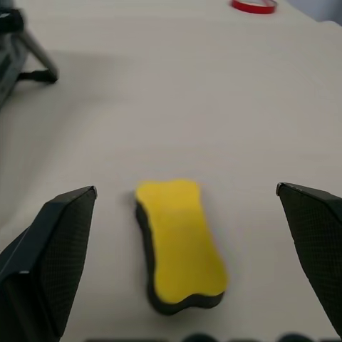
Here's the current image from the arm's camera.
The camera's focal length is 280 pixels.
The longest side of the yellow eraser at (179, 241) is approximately 7.1cm.
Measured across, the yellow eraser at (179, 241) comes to 3.8cm.
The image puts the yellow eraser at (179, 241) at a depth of 14.4cm.
